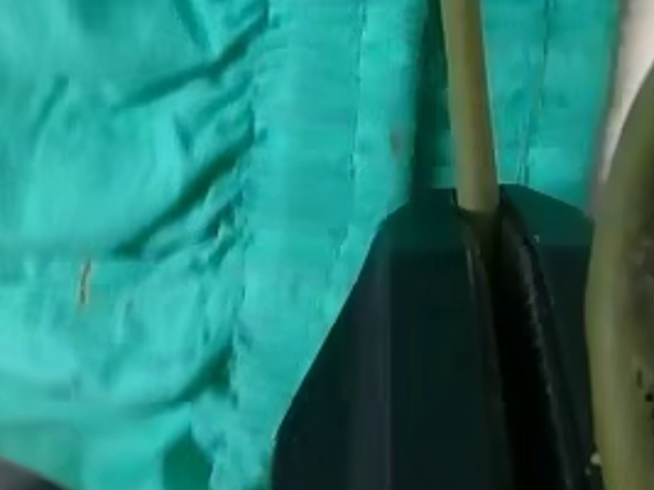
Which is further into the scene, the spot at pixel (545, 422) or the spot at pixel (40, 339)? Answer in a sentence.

Between the spot at pixel (545, 422) and the spot at pixel (40, 339), the one lying at greater depth is the spot at pixel (40, 339).

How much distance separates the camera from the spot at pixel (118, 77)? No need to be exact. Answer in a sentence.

In this image, the depth of the spot at pixel (118, 77) is roughly 12 cm.

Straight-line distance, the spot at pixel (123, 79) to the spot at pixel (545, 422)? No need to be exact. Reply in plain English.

Straight-line distance, the spot at pixel (123, 79) to the spot at pixel (545, 422): 8 cm.

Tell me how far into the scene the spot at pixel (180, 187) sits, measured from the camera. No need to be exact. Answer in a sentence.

The range from the camera to the spot at pixel (180, 187) is 11 cm.

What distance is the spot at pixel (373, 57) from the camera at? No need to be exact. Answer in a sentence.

The distance between the camera and the spot at pixel (373, 57) comes out to 10 cm.

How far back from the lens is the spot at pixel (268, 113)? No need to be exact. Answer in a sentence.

From the viewpoint of this photo, the spot at pixel (268, 113) is 11 cm away.

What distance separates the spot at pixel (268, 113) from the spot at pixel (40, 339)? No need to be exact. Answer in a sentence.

The spot at pixel (268, 113) and the spot at pixel (40, 339) sit about 4 cm from each other.

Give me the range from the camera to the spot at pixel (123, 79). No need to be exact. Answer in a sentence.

From the viewpoint of this photo, the spot at pixel (123, 79) is 12 cm away.

